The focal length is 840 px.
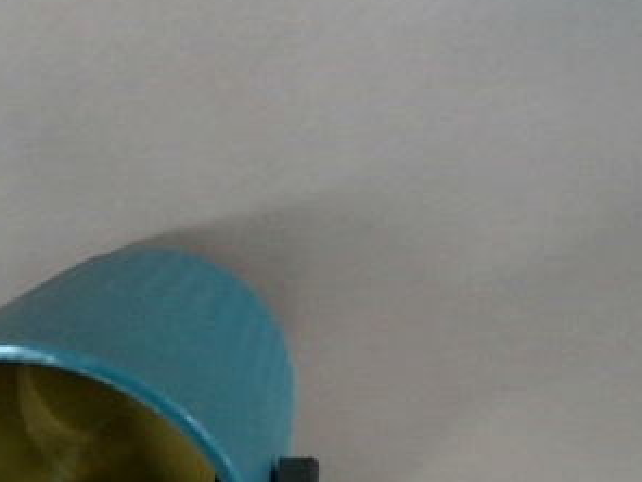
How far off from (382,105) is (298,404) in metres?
0.09

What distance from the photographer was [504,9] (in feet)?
0.73

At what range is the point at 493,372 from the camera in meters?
0.24

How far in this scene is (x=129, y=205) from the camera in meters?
0.23

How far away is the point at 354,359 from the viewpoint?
0.24 meters

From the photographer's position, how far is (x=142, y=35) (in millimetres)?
217

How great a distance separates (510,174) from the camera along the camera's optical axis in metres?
0.23

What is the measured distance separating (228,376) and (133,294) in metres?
0.03

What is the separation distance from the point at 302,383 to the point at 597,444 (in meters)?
0.09

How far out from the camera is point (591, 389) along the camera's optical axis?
244 millimetres

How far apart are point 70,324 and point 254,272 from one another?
0.09 m

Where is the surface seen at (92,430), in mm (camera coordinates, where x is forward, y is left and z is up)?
(225, 61, -50)

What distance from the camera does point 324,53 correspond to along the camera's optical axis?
221 mm

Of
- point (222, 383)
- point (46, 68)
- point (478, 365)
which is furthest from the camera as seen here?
point (478, 365)

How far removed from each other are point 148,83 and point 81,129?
0.02m

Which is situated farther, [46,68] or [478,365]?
[478,365]

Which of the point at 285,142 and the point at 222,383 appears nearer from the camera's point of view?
the point at 222,383

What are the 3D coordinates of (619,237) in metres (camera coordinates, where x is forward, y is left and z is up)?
(0.236, -0.084, 0.001)

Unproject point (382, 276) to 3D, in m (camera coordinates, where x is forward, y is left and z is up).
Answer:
(0.233, -0.017, -0.010)

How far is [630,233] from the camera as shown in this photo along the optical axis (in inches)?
9.29

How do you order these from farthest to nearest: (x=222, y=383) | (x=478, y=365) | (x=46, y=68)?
(x=478, y=365) > (x=46, y=68) > (x=222, y=383)

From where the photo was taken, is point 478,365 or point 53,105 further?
point 478,365

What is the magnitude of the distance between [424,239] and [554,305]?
42 millimetres
